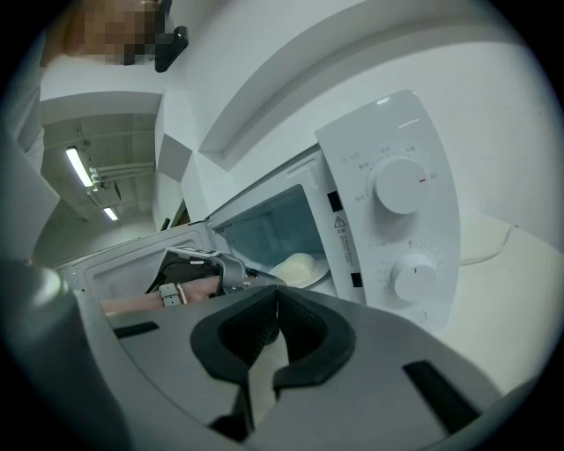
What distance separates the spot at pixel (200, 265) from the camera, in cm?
14.5
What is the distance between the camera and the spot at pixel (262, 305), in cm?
8.3
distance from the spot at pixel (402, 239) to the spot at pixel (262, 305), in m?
0.120
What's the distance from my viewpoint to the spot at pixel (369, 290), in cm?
11.2
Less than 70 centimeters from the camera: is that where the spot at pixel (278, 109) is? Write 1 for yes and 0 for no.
1
